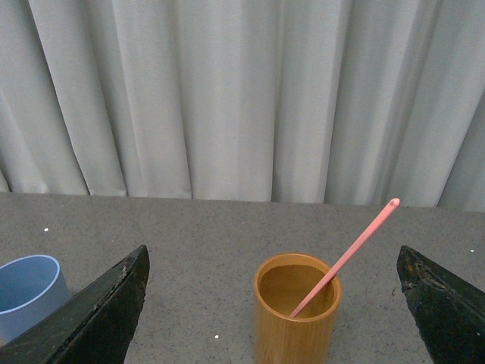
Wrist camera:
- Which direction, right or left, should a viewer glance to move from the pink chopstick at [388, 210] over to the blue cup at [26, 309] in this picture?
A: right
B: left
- B
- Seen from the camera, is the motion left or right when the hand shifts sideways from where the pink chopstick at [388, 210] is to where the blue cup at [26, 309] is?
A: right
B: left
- B
